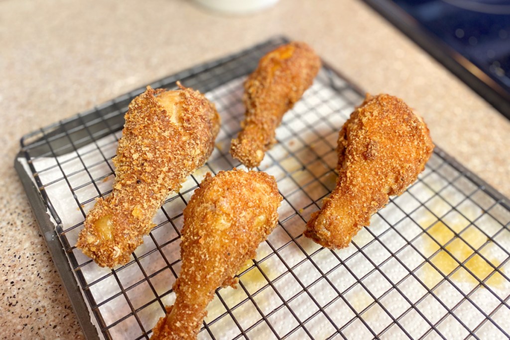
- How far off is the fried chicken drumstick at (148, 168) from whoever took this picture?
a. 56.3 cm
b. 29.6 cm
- b
